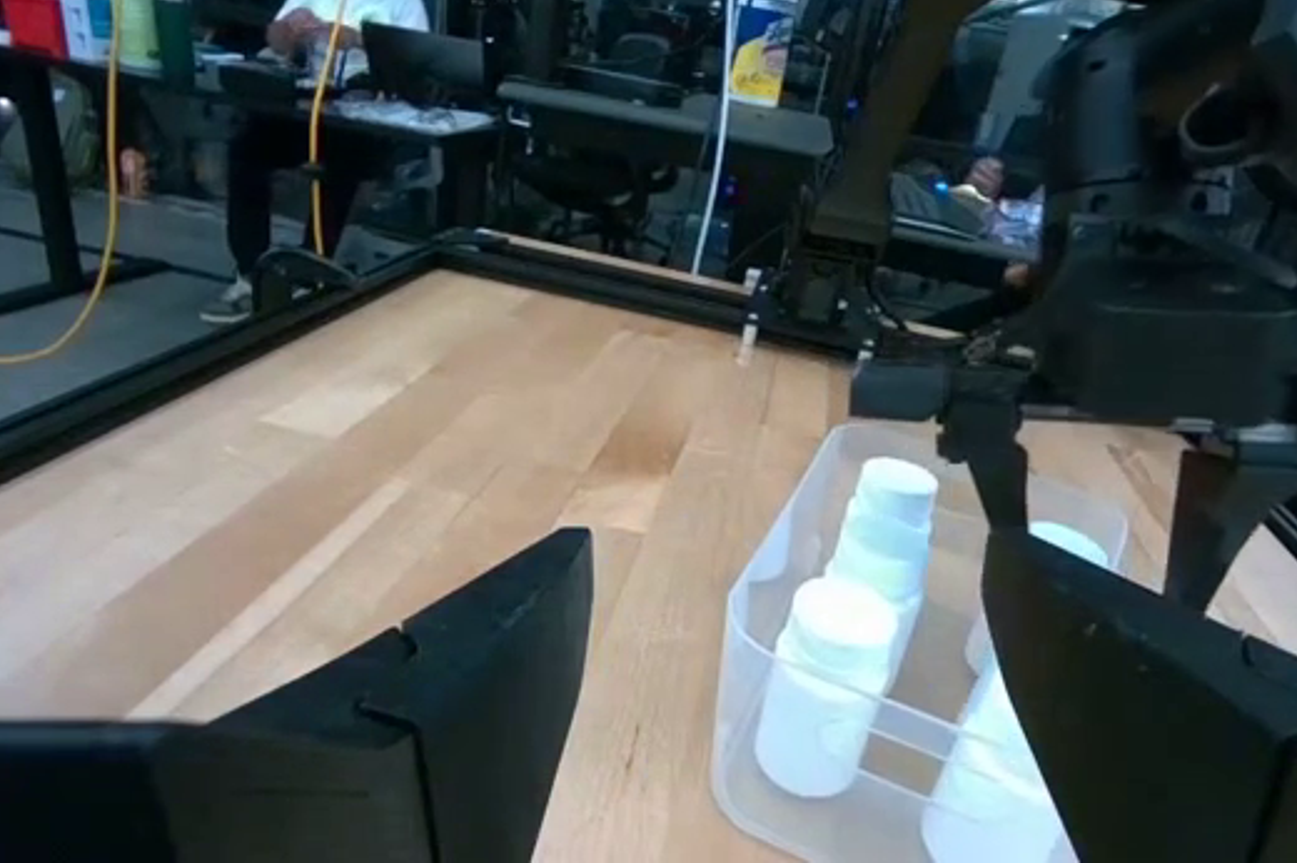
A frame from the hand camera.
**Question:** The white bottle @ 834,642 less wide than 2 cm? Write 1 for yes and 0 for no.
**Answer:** 0

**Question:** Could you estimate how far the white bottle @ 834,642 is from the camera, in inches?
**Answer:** 11

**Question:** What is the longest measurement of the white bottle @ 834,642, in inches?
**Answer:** 3

